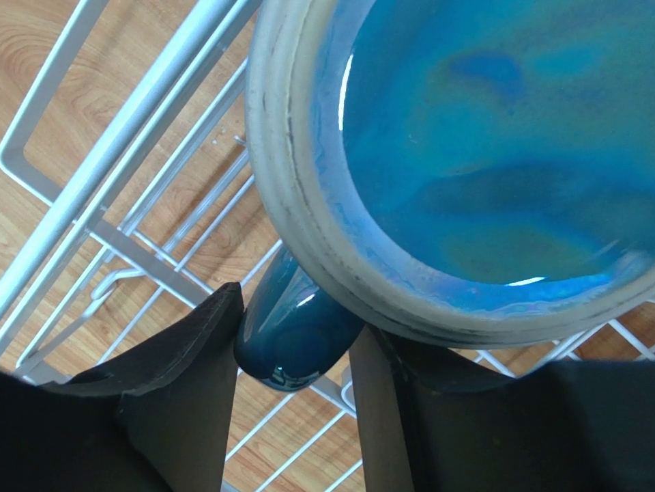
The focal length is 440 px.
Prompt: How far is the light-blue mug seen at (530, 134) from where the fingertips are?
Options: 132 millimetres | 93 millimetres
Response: 93 millimetres

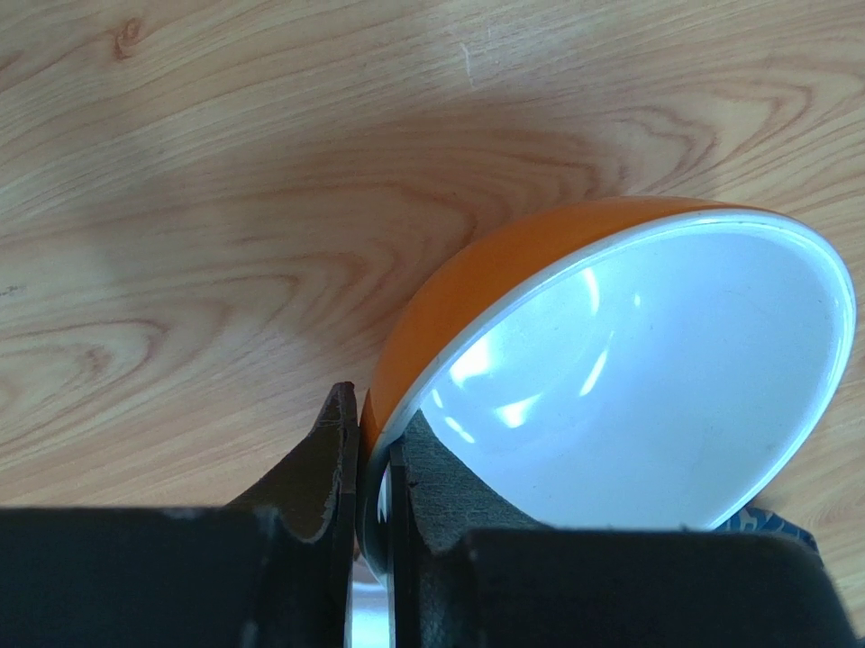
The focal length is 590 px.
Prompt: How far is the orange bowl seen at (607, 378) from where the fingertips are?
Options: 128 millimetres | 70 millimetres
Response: 70 millimetres

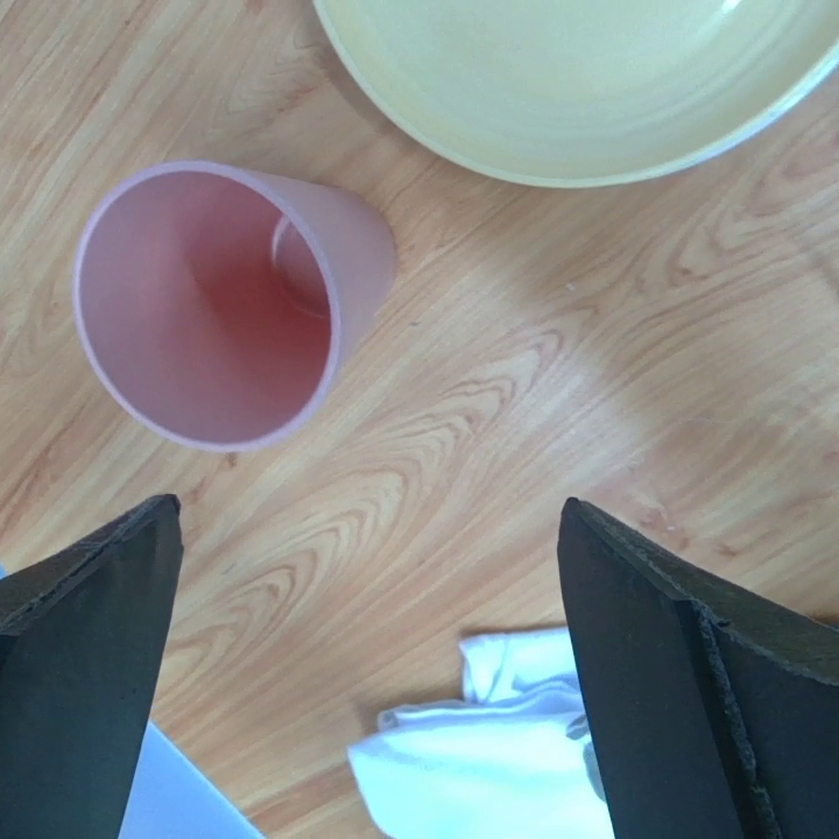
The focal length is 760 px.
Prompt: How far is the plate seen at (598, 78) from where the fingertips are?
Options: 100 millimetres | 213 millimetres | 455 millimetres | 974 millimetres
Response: 213 millimetres

